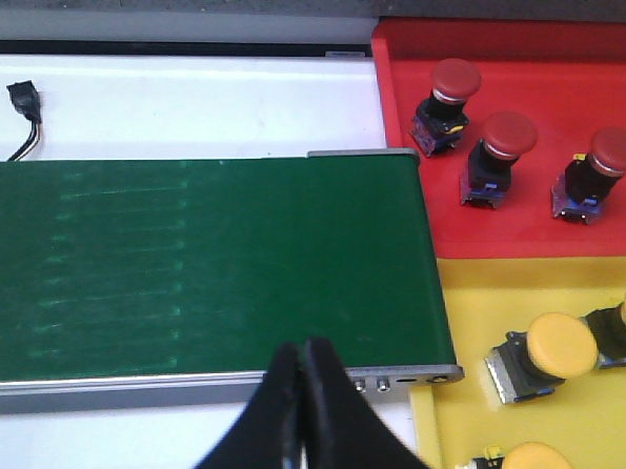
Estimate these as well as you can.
- Right or left: which way would the yellow tray @ (589,420) need to move to be horizontally centred in the frame?
- left
- Along the image's horizontal axis, which side of the jaws does the red button @ (456,78) fall on?
- right
- For reaching the yellow tray @ (589,420), does the yellow button @ (561,342) go up or down in the picture?
- down
- Which way across the photo must the yellow button @ (561,342) be dragged so that it reaches the red button @ (456,78)? Answer right or left.
- left
- Would a 24 in advance along the gripper axis leave the fingertips short of the level of the red button @ (456,78)? Yes or no?
- no
- The yellow tray @ (589,420) stays where it is. Does the red button @ (456,78) need to move up or down in the image to get there?
- down
- Would a 10 in advance along the gripper axis leave the fingertips short of the level of the yellow button @ (561,342)? Yes or no?
- no
